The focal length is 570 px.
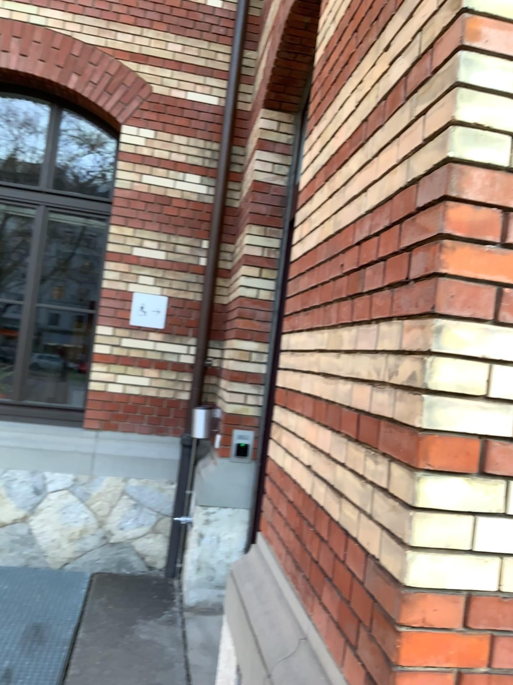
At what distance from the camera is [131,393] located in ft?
14.4

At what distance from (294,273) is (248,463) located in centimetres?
186

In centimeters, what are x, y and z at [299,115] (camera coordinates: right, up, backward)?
(28, 138, -360)

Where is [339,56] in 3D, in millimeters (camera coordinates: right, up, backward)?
(288, 956, -1961)

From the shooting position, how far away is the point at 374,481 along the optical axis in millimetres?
1187

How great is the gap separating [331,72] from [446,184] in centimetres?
119

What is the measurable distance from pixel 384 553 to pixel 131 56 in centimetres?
436

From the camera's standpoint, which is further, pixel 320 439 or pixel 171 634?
pixel 171 634

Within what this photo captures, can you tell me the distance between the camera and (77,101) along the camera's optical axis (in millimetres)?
4379

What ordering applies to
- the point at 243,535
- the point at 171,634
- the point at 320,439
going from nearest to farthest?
1. the point at 320,439
2. the point at 171,634
3. the point at 243,535

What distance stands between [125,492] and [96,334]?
3.95 feet

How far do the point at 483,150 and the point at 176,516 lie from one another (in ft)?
12.4

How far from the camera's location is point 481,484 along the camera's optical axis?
3.44 ft

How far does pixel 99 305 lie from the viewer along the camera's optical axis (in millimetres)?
4387

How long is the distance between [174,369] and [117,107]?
6.78ft

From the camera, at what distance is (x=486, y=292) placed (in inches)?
41.5

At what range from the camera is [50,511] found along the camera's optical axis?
415 centimetres

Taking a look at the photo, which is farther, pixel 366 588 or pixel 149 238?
pixel 149 238

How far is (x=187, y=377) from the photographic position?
444 cm

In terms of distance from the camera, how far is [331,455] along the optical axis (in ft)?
4.93

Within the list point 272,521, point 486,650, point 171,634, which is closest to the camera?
point 486,650

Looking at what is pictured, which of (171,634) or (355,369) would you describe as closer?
(355,369)

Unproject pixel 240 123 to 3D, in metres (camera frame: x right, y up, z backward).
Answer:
(-0.12, 1.64, -4.43)
